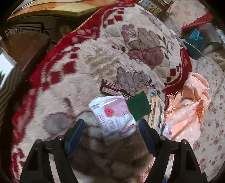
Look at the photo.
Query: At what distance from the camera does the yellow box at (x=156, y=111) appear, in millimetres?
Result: Roughly 187 mm.
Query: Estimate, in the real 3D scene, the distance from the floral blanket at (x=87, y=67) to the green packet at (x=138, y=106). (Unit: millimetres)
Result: ~130 mm
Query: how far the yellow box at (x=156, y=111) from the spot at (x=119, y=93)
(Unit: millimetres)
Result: 105 mm or so.
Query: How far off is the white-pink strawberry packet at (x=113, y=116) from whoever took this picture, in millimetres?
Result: I'd estimate 128 mm.
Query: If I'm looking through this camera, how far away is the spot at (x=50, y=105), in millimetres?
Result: The depth is 115 mm.
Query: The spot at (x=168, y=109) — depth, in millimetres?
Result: The depth is 249 mm.
